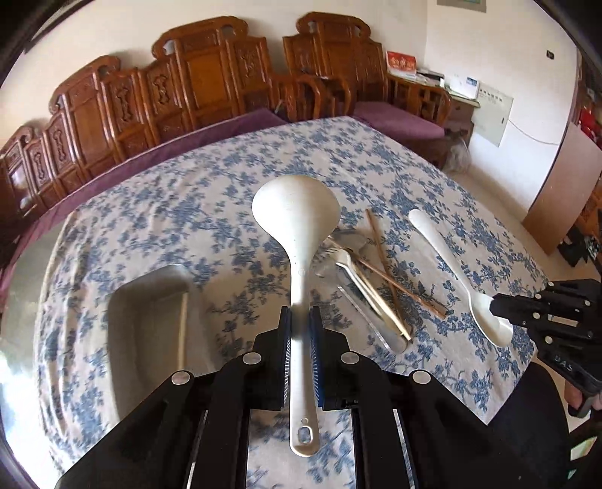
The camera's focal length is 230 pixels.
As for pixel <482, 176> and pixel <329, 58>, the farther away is pixel <482, 176>.
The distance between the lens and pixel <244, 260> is 12.1 in.
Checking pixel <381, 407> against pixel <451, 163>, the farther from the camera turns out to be pixel <451, 163>.
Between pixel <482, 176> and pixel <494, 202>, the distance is 9.8 in.
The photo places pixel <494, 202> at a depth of 47.9 in.
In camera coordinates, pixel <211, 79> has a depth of 34.5 in.
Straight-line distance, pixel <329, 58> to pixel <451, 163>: 44.4 in.
